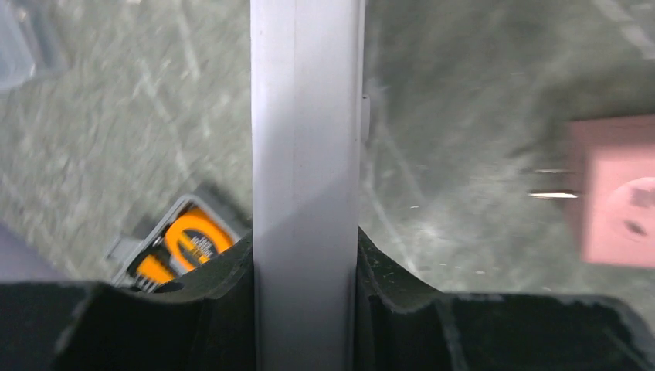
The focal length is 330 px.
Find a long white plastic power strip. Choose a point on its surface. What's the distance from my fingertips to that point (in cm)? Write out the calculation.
Where the fingertips would meet: at (312, 226), depth ≈ 14.9 cm
Long white plastic power strip: at (306, 31), depth ≈ 8.1 cm
Forward = object depth - fingertip depth = 8.1 - 14.9 = -6.8 cm
Right of the fingertips ≈ 0.1 cm
Down from the fingertips ≈ -5.5 cm
Straight-line distance = √(forward² + right² + down²) = √((-6.8)² + 0.1² + (-5.5)²) = 8.7 cm
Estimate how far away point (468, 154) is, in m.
0.213
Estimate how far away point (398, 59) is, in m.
0.203
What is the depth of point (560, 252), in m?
0.219
